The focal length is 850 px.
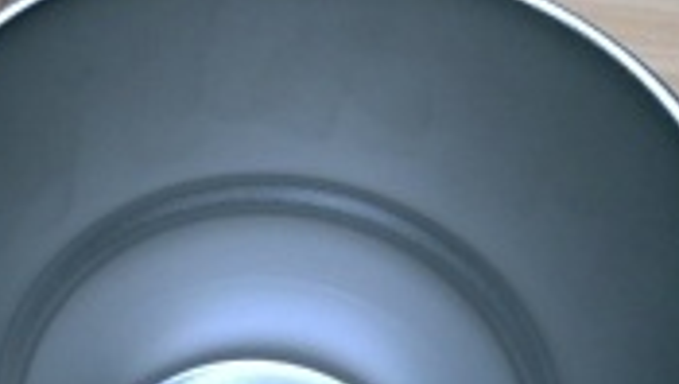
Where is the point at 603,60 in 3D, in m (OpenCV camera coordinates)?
(0.025, -0.013, 0.087)

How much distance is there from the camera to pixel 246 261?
115 millimetres

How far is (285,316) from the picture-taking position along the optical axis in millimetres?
122

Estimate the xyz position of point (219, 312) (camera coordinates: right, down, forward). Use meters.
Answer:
(-0.017, 0.017, 0.120)

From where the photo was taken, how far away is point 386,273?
0.372 feet

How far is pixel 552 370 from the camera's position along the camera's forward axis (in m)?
0.095

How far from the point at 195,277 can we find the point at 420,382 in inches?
1.32

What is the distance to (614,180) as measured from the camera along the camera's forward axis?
88 millimetres

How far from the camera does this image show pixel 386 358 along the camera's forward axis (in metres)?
0.120

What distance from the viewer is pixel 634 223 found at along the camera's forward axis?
0.086 meters

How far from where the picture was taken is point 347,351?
123mm

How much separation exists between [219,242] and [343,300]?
0.020 m

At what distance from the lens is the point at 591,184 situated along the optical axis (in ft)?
0.296

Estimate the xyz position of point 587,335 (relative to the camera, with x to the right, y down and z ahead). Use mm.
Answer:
(25, 15, 91)
